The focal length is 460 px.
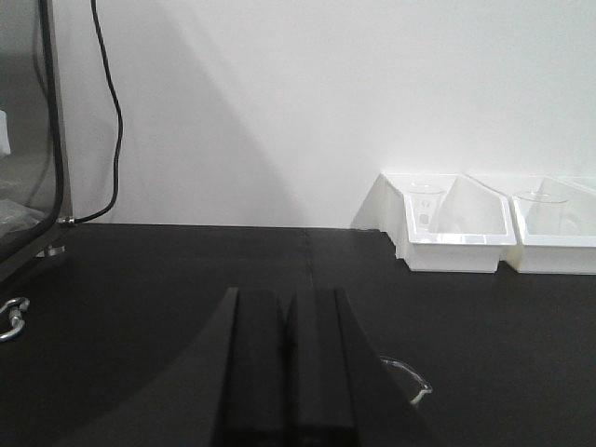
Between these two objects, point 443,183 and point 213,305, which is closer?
point 213,305

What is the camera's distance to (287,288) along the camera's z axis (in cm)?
62.9

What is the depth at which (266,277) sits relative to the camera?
2.165ft

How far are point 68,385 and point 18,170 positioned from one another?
1.076ft

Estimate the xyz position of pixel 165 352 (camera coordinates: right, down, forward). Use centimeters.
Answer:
(-12.3, 15.3, 47.3)

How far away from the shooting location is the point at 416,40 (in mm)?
807

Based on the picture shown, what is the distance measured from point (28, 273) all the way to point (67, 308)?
142mm

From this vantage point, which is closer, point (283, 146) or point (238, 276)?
point (238, 276)

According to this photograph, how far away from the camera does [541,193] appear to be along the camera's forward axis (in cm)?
85.5

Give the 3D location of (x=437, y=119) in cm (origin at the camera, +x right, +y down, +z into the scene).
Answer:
(27.7, -15.4, 84.3)

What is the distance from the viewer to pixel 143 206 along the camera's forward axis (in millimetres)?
874

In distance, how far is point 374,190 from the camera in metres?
0.87

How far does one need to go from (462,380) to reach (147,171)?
25.11 inches

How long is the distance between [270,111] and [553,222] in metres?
0.50

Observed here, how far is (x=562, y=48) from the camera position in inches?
32.04

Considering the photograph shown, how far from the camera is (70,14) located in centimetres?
78.6

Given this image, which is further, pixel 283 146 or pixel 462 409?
pixel 283 146
